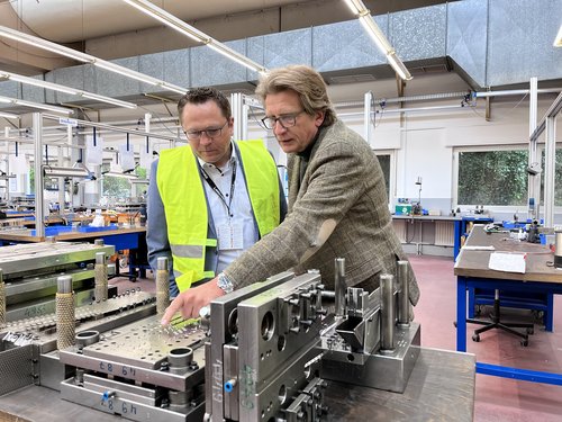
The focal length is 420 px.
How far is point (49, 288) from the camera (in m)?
1.24
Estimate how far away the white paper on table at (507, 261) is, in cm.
208.3
